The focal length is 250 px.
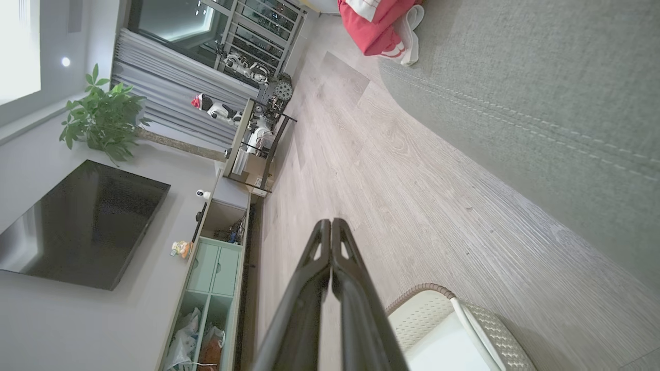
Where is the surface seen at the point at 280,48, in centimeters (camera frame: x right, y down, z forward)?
(-70.9, -198.7, 368.9)

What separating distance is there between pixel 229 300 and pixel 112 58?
11.464 ft

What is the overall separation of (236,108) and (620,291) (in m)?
4.00

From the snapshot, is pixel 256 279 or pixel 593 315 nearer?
pixel 593 315

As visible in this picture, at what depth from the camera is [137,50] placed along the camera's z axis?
3246 mm

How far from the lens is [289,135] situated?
2.59 meters

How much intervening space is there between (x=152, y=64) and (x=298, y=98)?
2.17 metres

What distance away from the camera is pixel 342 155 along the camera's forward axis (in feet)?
4.28

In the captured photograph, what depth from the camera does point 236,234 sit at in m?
2.33

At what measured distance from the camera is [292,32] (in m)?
3.59

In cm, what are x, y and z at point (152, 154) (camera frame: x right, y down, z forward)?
(-205.5, -37.5, 298.0)

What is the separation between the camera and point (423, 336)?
0.51 metres

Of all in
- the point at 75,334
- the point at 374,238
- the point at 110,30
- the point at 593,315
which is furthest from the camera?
the point at 110,30

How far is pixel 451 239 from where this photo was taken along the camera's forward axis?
0.60 meters

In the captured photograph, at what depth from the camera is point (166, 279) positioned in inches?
75.72

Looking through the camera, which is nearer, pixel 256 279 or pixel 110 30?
pixel 256 279

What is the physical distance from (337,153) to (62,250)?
2011 mm

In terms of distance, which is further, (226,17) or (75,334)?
(226,17)

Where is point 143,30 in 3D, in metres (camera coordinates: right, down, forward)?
(-2.514, -2.113, 3.387)

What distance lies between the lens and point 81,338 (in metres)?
1.43

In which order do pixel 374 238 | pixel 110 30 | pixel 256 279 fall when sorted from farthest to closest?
pixel 110 30 → pixel 256 279 → pixel 374 238

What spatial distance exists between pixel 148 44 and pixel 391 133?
3796mm

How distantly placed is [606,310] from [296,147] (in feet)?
6.70
